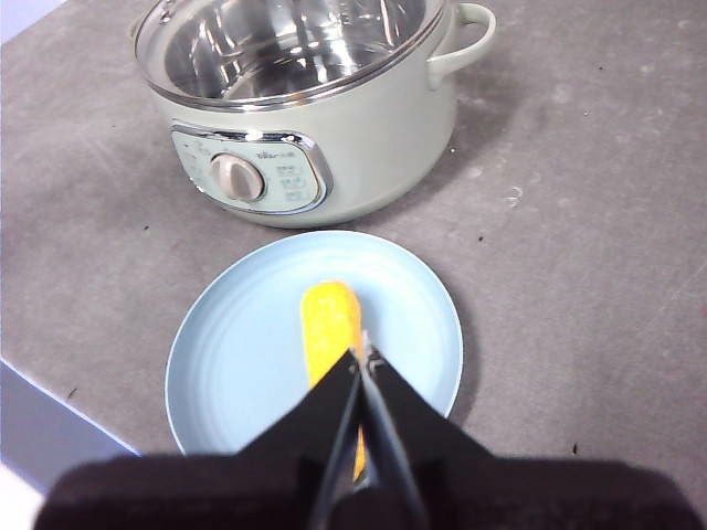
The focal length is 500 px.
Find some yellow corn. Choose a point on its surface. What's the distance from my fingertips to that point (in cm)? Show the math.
Where the fingertips would meet: pixel (362, 359), depth ≈ 13.4 cm
Yellow corn: pixel (329, 308), depth ≈ 32.8 cm
Forward = object depth - fingertip depth = 32.8 - 13.4 = 19.4 cm
Right of the fingertips ≈ -2.2 cm
Down from the fingertips ≈ 0.4 cm
Total distance = sqrt(forward^2 + right^2 + down^2) = sqrt(19.4^2 + (-2.2)^2 + 0.4^2) = 19.5 cm
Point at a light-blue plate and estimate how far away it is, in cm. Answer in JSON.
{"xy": [236, 375], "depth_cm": 35.3}
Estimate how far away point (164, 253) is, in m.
0.440
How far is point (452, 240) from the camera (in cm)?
39.7
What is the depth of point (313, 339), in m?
0.323
